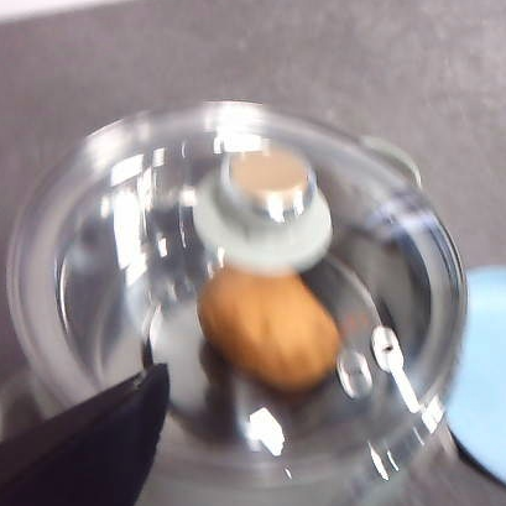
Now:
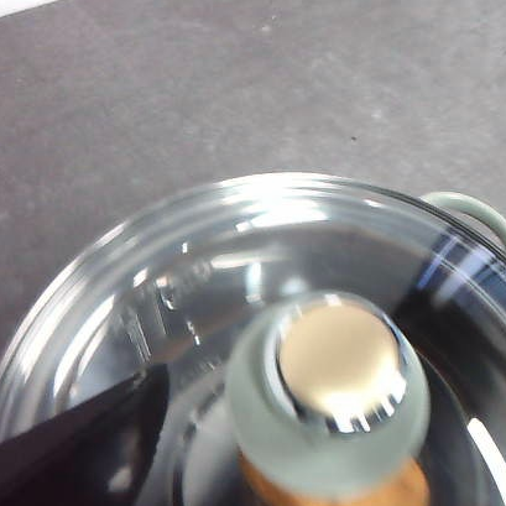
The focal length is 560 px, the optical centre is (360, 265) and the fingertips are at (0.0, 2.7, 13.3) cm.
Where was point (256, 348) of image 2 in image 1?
[217, 178]
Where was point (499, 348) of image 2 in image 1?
[393, 238]
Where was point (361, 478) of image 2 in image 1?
[276, 256]
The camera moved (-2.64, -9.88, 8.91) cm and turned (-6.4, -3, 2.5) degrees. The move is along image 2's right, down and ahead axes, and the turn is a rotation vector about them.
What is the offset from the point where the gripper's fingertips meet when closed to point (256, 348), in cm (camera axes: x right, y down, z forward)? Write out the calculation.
In image 1: (217, 178)
Lens distortion: small
Corrected for the turn = (217, 178) rotated by (6.4, 3, -2.5) degrees = (240, 120)
Parallax in y = 120 - 348 = -228 px
Pixels from centre = 120 - 265 = -145 px
Depth = (focal length * move down - pixels from centre * move ahead) / parallax = (560 * (-9.88) - (-145) * 8.91) / (-228) = (-5532.8 - (-1291.95)) / (-228) = -4240.85 / (-228) = 18.6 cm
Right of the camera = (x - centre x) * depth / focal length = (256 - 360) * 18.6 / 560 = -3.5 cm
Down from the camera = (y - centre y) * depth / focal length = (348 - 265) * 18.6 / 560 = 2.8 cm
Offset = (right, down, depth) - fingertips = (-3.5, 2.8, 18.6) - (0.0, 2.7, 13.3) = (-3.5, 0.1, 5.3) cm
Would closing now pinch that exact spot? no
